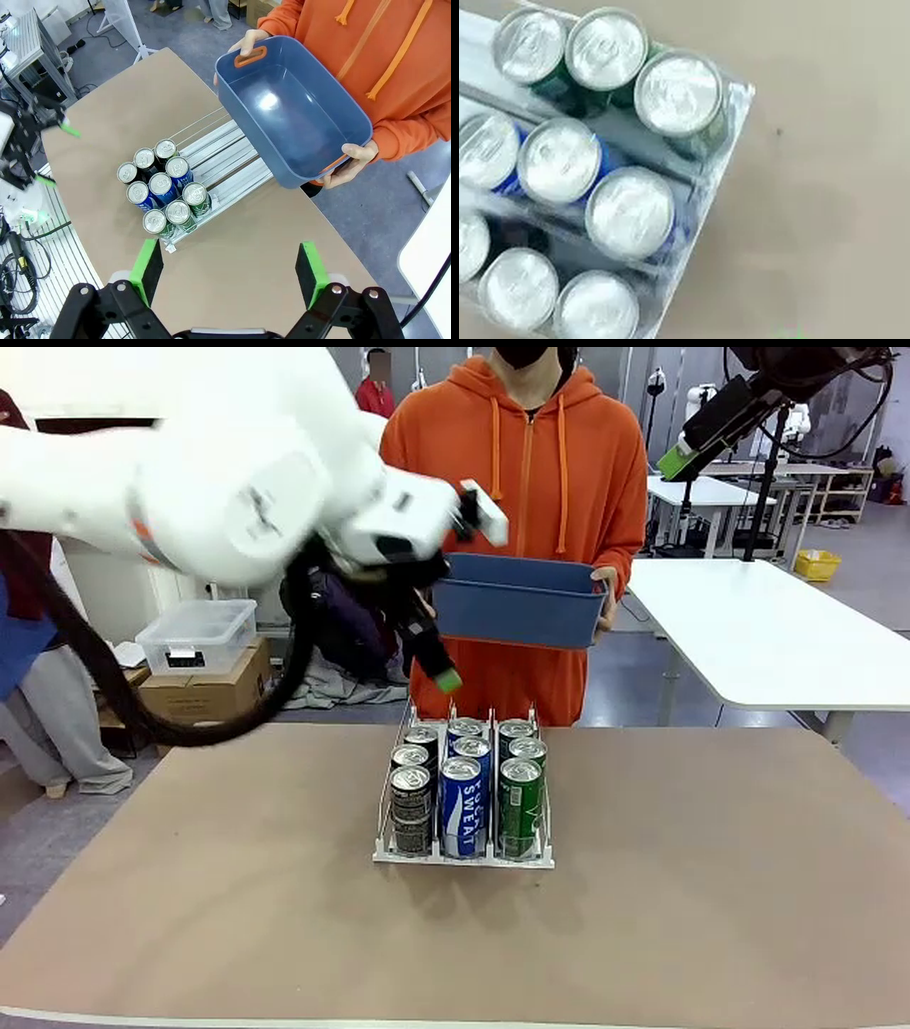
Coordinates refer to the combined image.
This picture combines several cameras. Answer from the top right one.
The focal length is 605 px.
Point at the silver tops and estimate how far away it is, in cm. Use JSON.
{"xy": [562, 164], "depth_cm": 36.6}
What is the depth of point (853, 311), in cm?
44.5
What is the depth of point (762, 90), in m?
0.484
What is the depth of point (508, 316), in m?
0.379
